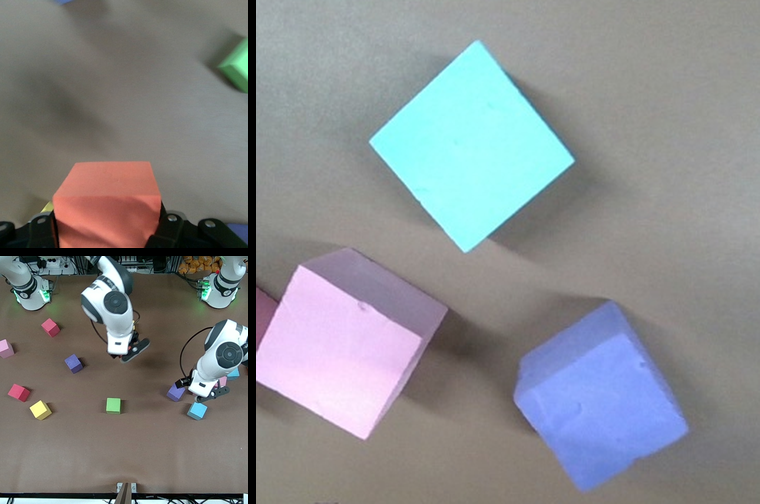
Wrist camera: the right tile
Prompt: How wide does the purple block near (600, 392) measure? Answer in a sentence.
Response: The true width of the purple block near (600, 392) is 6.2 centimetres.

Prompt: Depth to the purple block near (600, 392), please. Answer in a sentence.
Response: The camera depth at the purple block near (600, 392) is 25.3 centimetres.

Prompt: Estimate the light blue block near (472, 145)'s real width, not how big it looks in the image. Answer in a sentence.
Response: The light blue block near (472, 145) is approximately 6.0 centimetres in width.

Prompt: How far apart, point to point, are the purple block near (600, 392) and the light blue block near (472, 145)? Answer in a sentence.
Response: Measured in 3D, the distance from the purple block near (600, 392) to the light blue block near (472, 145) is 12.0 centimetres.

